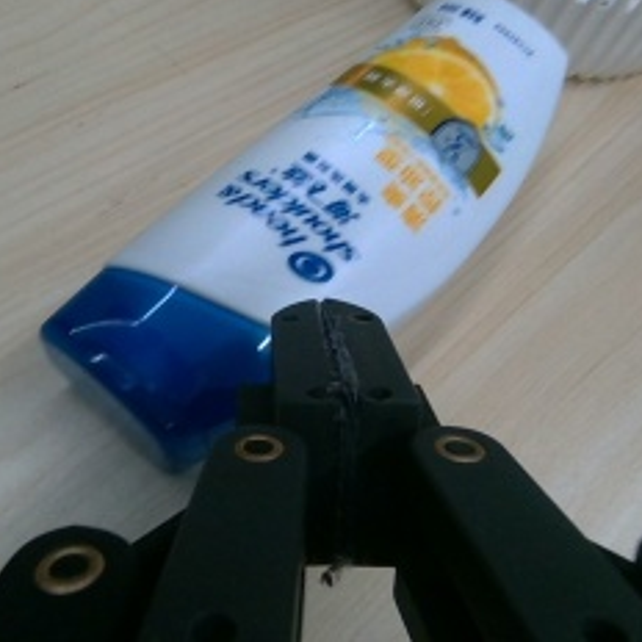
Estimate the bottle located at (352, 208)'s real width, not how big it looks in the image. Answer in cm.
My estimate is 5.4 cm.
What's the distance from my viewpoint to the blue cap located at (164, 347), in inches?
Somewhere near 4.7 in.
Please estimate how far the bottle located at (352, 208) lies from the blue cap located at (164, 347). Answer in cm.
approx 5.2 cm
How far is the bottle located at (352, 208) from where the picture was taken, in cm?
13.6 cm or so.
